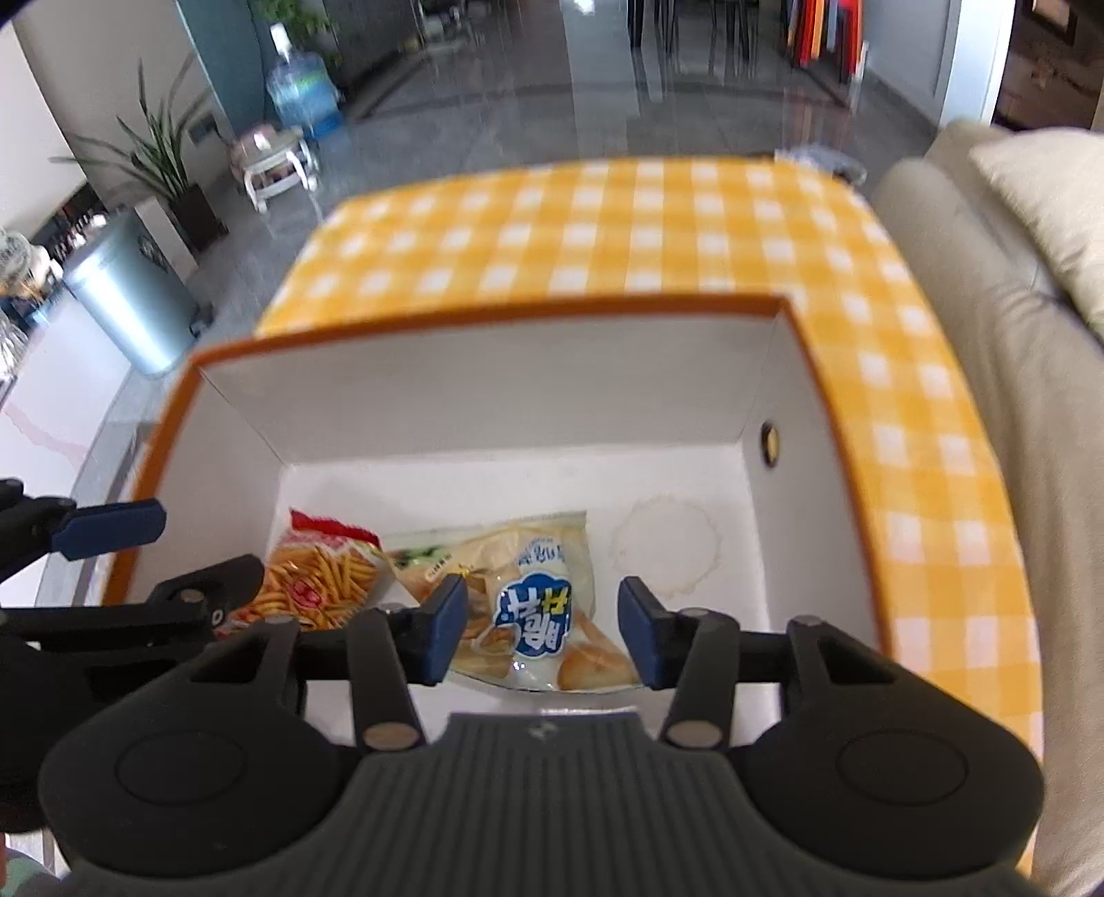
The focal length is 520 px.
1. what's the camera-frame offset from the blue label located at (x=538, y=602) to the box located at (x=630, y=412) (left/right, up/down, forward/back)? I need it in cm.
Right: 4.5 cm / up: 7.9 cm / forward: 6.2 cm.
2. Is the blue label too wide to fit in a gripper that opens to 4 cm?
No.
